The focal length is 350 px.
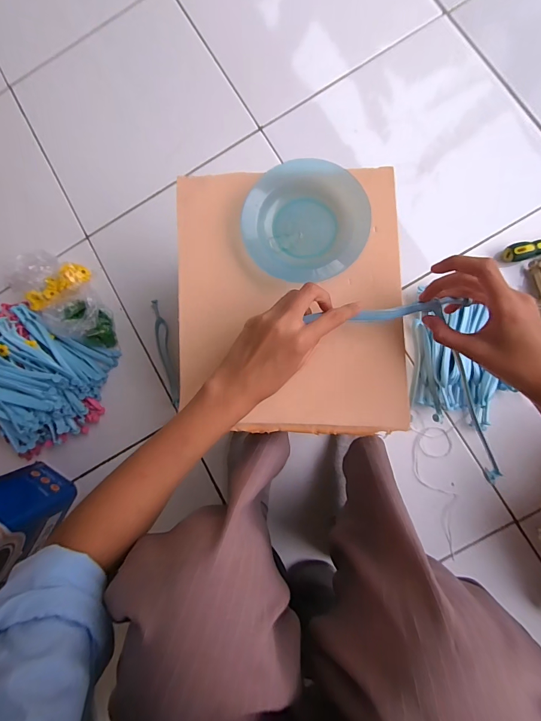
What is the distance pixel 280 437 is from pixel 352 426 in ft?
0.307

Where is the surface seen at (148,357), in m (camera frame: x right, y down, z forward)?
(-0.226, -0.012, 0.642)

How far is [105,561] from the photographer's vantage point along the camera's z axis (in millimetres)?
286

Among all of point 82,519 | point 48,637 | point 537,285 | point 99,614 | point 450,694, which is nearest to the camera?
point 450,694

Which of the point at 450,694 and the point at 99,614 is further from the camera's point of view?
the point at 99,614

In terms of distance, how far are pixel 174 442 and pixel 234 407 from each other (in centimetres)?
5.9

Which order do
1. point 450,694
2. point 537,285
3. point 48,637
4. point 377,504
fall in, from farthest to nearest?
point 537,285 → point 377,504 → point 48,637 → point 450,694

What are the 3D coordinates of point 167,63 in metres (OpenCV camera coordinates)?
(-0.248, -0.723, 0.758)

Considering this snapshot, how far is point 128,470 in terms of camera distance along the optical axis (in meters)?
0.307

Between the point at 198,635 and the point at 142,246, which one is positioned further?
the point at 142,246

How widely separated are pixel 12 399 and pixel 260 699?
0.550 m

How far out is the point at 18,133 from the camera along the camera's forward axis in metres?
0.647

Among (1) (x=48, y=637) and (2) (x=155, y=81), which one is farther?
(2) (x=155, y=81)

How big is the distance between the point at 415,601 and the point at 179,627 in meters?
0.149

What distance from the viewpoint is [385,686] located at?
22.1 cm

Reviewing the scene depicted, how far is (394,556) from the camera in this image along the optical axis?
0.950ft

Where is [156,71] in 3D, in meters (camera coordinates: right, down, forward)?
(-0.272, -0.699, 0.755)

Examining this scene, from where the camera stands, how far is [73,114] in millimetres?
702

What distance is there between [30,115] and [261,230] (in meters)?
0.675

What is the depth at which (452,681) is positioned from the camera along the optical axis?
8.37 inches

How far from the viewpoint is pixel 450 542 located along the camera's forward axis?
582mm

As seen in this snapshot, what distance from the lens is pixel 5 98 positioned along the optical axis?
2.133 feet

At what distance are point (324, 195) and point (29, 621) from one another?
1.392 feet
